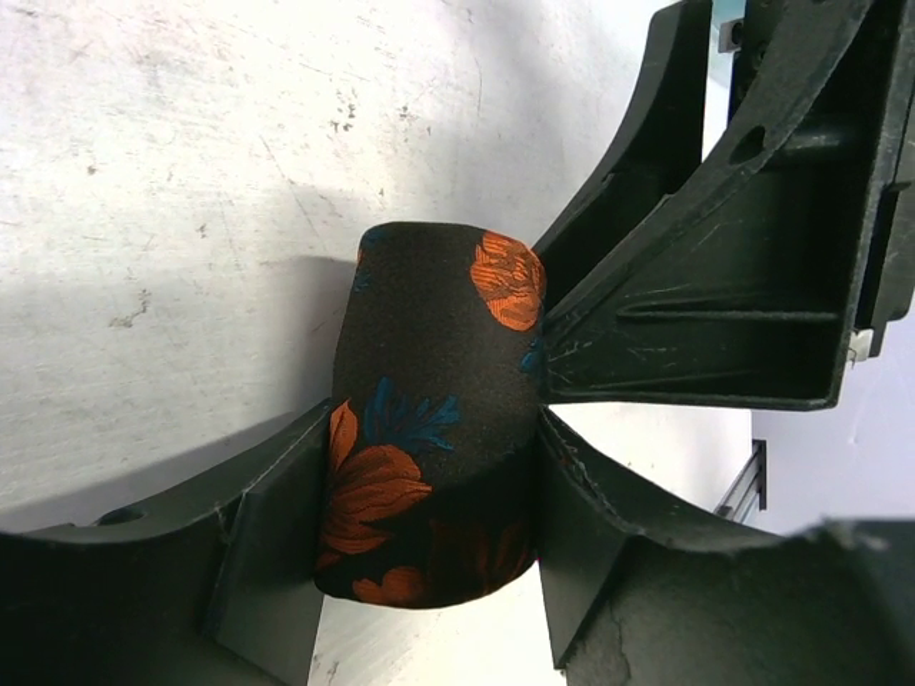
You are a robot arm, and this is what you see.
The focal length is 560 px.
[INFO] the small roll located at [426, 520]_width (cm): 4.1
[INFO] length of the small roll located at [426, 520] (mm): 75
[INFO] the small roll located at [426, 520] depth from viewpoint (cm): 10.6
